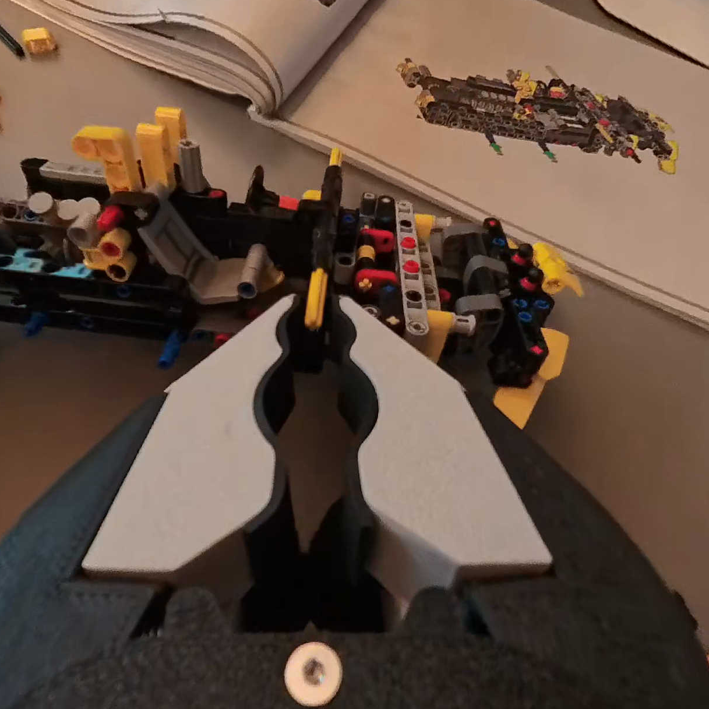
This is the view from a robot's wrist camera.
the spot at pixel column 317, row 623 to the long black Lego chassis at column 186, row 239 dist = 5.5in
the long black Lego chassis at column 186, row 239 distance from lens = 6.0in
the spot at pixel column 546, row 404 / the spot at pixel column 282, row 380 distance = 5.9in
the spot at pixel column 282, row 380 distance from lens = 4.1in
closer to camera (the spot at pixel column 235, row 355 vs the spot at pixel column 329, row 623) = the spot at pixel column 235, row 355
